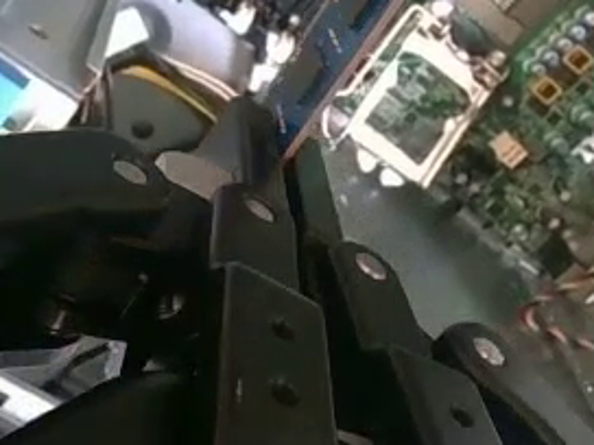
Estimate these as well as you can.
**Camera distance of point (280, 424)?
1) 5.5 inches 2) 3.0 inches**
2)

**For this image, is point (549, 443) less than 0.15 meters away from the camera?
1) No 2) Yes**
2)

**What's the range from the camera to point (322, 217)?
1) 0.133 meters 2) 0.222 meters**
1)

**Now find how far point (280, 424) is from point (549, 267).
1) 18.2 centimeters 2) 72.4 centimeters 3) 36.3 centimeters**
3)

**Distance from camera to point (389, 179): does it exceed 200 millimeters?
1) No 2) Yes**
2)

